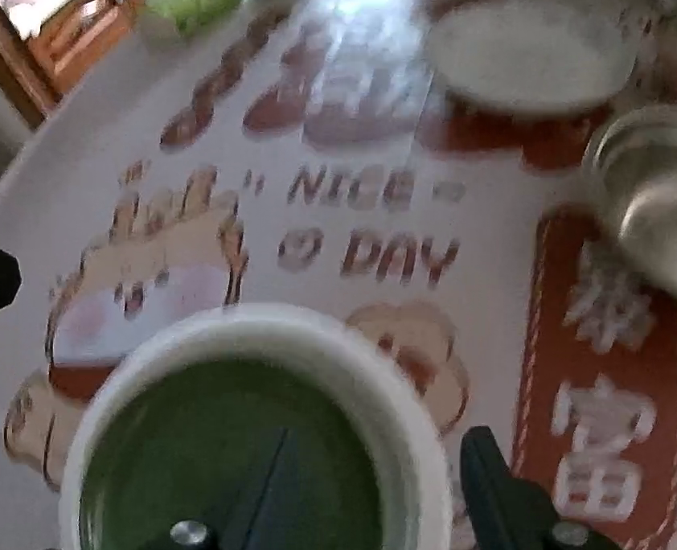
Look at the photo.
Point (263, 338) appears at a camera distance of 27 cm.
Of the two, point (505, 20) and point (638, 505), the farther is point (505, 20).
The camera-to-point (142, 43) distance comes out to 64 cm.
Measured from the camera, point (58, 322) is 35 cm away.
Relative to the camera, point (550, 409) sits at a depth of 23 cm.
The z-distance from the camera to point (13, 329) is 37 cm.
